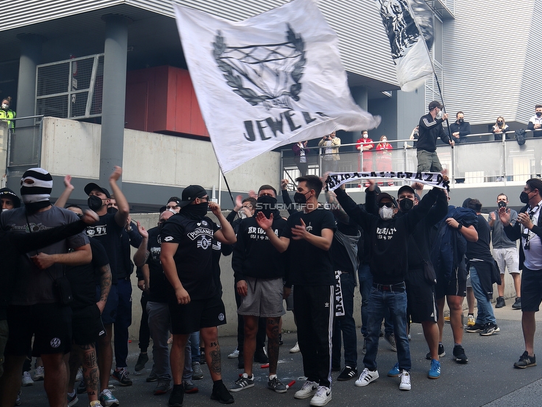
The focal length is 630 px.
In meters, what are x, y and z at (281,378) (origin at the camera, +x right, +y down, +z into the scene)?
(0.12, 1.89, 6.78)

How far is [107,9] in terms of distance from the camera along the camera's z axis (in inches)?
683

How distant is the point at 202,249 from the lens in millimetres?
5866

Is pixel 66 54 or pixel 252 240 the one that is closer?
pixel 252 240

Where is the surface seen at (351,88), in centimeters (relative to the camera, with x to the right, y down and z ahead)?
(312, -443, 2414)

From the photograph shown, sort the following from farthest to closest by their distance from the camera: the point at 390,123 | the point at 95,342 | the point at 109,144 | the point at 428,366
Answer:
1. the point at 390,123
2. the point at 109,144
3. the point at 428,366
4. the point at 95,342

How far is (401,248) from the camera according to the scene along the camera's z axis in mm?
6452

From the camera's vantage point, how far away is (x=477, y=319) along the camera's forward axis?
932 cm

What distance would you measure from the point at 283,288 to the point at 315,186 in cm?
115

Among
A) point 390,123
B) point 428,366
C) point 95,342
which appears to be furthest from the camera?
point 390,123

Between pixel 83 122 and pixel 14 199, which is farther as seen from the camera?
pixel 83 122

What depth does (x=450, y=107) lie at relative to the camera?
31.8m

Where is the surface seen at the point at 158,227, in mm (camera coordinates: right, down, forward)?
(-1277, 270, 7160)

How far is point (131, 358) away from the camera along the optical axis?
819cm

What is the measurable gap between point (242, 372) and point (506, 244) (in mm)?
7267

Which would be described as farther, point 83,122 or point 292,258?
point 83,122

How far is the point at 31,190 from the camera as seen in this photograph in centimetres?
474

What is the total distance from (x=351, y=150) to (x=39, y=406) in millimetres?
14530

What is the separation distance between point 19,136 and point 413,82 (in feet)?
36.7

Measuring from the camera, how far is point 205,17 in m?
6.47

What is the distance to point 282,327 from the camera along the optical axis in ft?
32.2

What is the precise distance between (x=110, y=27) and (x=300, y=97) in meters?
12.8

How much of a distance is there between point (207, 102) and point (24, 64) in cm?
1555
